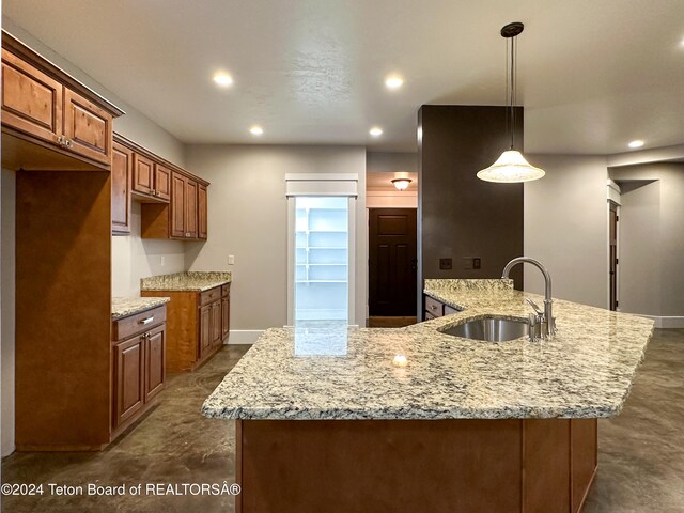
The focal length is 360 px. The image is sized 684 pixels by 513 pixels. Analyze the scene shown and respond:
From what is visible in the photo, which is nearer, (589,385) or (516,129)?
(589,385)

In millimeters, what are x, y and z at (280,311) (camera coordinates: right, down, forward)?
(-836, 749, 4918)

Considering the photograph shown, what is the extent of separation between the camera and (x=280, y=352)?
136 centimetres

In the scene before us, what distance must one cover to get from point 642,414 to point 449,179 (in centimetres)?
253

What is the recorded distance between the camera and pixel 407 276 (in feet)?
21.9

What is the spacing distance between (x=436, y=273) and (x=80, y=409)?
3043 millimetres

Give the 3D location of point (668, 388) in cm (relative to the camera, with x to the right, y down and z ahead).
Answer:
(308, 124, 341)

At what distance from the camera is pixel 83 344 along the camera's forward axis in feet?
7.56

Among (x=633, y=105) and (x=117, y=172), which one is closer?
(x=117, y=172)

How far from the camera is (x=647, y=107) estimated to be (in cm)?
379

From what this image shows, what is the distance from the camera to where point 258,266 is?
4.91 metres

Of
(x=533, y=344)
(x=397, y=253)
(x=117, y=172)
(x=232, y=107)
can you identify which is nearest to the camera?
(x=533, y=344)

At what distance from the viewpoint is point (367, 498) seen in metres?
1.00

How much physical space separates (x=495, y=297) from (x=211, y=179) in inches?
151

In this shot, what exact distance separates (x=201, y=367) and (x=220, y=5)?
3.36 m

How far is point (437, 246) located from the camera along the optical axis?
362 centimetres

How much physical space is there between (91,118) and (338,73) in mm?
1785

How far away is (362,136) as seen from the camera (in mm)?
4527

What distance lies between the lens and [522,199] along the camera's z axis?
3.63m

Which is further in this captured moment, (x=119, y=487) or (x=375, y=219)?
(x=375, y=219)

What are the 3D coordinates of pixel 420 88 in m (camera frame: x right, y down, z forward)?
(0.70, -1.49, 3.20)

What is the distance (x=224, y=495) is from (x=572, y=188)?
617 centimetres

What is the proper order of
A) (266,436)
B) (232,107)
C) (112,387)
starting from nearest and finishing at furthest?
(266,436) → (112,387) → (232,107)
